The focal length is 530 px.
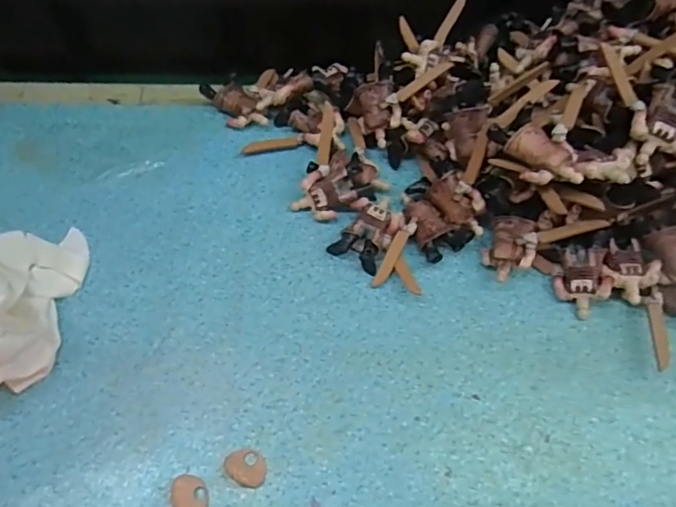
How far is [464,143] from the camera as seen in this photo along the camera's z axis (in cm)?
37.2

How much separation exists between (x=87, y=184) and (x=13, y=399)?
0.17 metres

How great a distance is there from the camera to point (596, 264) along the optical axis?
1.188ft

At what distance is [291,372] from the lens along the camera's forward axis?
0.34 meters

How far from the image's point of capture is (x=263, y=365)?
340 mm

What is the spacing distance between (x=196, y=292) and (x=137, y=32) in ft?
0.80

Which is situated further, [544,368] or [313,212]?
[313,212]

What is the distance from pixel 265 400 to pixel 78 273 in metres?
0.16

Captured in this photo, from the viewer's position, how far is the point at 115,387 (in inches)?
12.84

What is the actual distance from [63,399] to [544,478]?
0.29m

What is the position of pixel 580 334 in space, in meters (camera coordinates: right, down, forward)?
(0.163, 0.055, 0.366)

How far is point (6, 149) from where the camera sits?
0.41m

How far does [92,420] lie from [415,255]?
0.24m

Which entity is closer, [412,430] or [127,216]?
[412,430]

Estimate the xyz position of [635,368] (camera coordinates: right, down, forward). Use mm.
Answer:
(195, 75, 358)

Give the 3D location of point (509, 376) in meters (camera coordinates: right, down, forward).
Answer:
(0.111, 0.080, 0.349)

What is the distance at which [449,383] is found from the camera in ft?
1.13

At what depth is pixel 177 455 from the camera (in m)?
0.31

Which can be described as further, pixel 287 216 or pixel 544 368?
pixel 287 216

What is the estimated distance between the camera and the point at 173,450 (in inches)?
12.19

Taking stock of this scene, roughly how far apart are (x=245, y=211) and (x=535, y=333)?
0.22 meters
